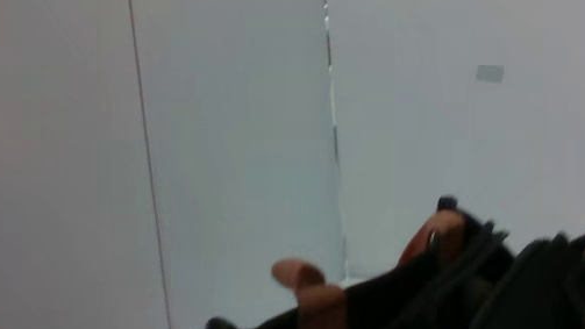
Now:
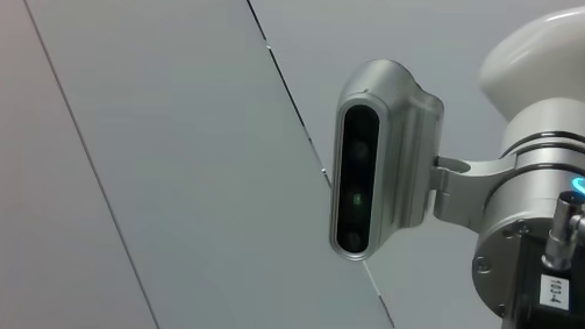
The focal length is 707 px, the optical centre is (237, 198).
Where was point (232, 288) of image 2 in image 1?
[213, 67]
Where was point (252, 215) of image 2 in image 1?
[250, 4]
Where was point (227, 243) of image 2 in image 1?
[220, 22]
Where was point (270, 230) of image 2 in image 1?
[262, 25]
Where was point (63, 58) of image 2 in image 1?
out of view
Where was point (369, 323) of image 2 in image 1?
[318, 145]
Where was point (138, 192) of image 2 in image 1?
out of view
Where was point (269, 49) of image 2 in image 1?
out of view
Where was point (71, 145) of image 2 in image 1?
out of view
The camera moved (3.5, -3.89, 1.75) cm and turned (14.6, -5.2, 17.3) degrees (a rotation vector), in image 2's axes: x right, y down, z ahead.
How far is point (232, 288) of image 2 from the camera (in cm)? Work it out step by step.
Same point in image 1: (213, 67)
Lens distortion: small
Corrected for the turn = (213, 67) rotated by (-14.6, 5.2, -17.3) degrees = (266, 249)
Shift in y = 249 − 288 = -39 px
Pixels from centre = 249 − 198 = 51 px
Depth = (focal length × move down − pixels from centre × move ahead) / shift = (707 × (-3.89) − 51 × 1.75) / (-39) = (-2750.23 − 89.25) / (-39) = -2839.48 / (-39) = 72.8 cm
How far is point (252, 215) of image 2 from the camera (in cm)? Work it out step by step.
Same point in image 1: (250, 4)
Lens distortion: small
Corrected for the turn = (250, 4) rotated by (-14.6, 5.2, -17.3) degrees = (282, 181)
Shift in y = 181 − 215 = -34 px
Pixels from centre = 181 − 198 = -17 px
Depth = (focal length × move down − pixels from centre × move ahead) / shift = (707 × (-3.89) − (-17) × 1.75) / (-34) = (-2750.23 − (-29.75)) / (-34) = -2720.48 / (-34) = 80.0 cm
